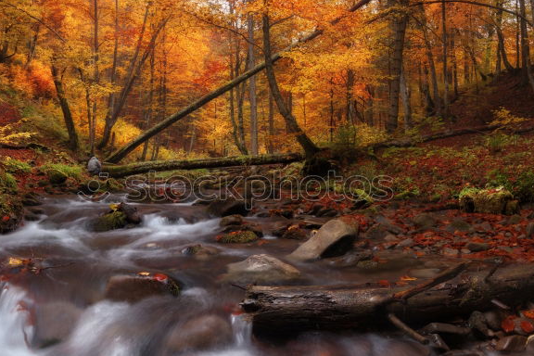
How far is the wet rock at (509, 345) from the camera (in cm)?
357.2
